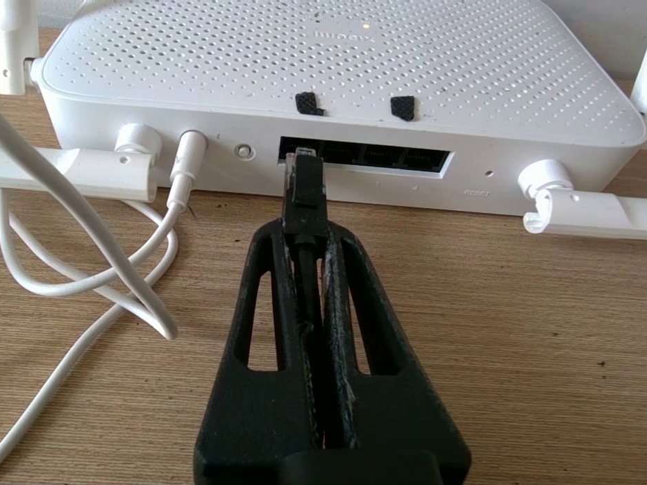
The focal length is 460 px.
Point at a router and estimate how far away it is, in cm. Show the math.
Position in the image: (340, 62)
Opposite edges: (46, 107), (633, 107)
Size in pixels = 633 - 46 = 587 px
Real size ≈ 20.3 cm
Distance from the camera = focal length * real size / size in pixels = 460 * 20.3 / 587 = 15.9 cm
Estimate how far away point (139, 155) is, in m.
0.139
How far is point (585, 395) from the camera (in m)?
0.131
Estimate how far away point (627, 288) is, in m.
0.155
